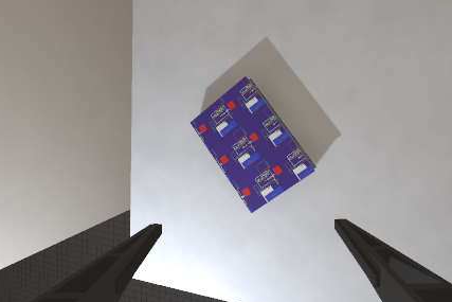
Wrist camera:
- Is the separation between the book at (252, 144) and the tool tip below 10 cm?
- no
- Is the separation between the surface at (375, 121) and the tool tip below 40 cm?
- yes
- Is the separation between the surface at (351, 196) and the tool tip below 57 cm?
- yes
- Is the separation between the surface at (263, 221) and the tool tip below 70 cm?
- yes
